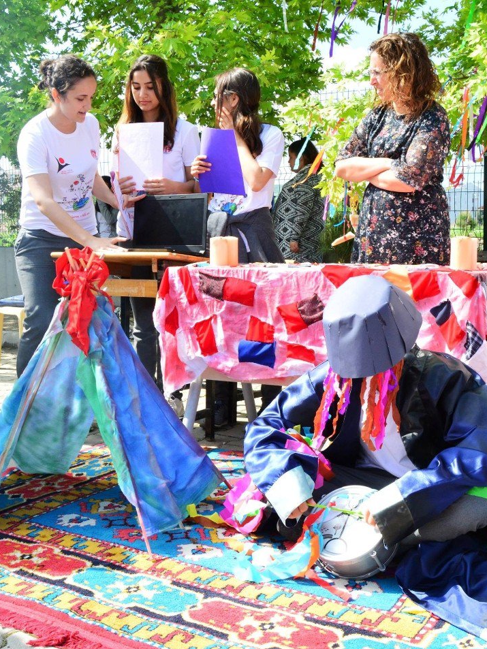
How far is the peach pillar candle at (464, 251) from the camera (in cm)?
324.0
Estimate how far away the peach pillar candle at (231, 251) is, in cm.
353.1
